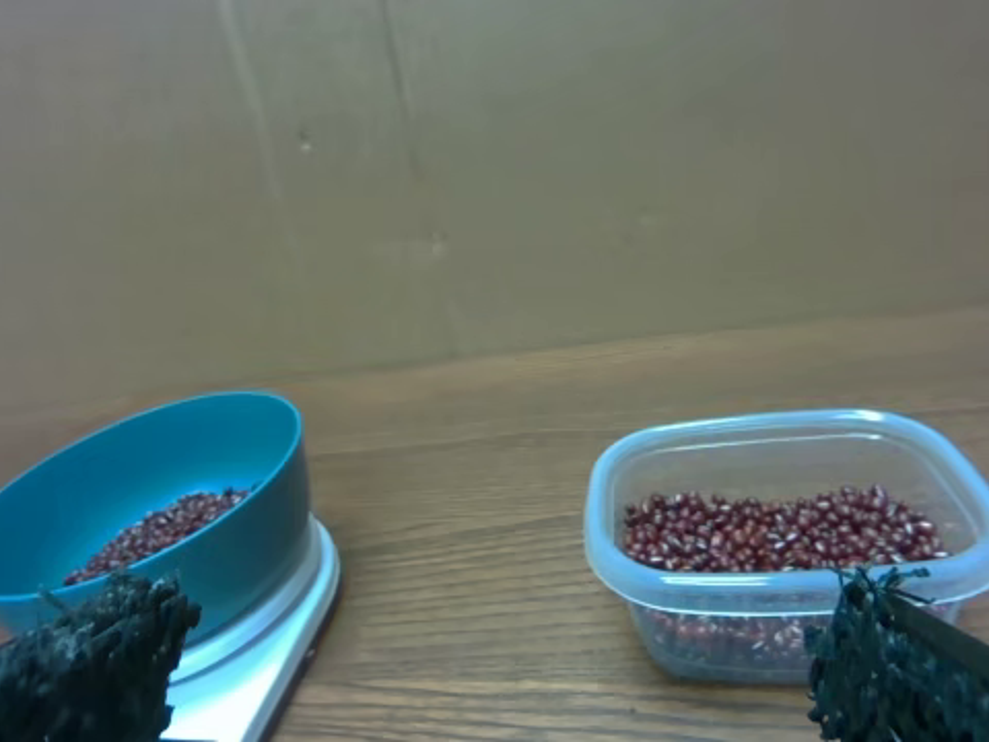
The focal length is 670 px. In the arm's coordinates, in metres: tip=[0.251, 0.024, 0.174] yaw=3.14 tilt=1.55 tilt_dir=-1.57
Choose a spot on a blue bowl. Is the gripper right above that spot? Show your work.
Blue bowl: pixel (219, 442)
Where the gripper would land: below the picture
Error right in the picture: about -0.202 m
Error up in the picture: about 0.280 m
Picture right, in the arm's axes = (cos(yaw), sin(yaw)) = (cos(3.14), sin(3.14)) = (-1.000, 0.002)
Picture up, in the arm's axes = (-sin(yaw), cos(yaw)) = (-0.002, -1.000)
Move = error right * picture right + error up * picture up = -0.202 * (-1.000, 0.002) + 0.280 * (-0.002, -1.000) = (0.201, -0.280) m
New position = tip + move = (0.251, 0.024) + (0.201, -0.280) = (0.452, -0.256) m
Length of the move = sqrt(0.201^2 + (-0.280)^2) = 0.345 m
Lined up (within 0.02 m)? 0.345 >= 0.02, so no
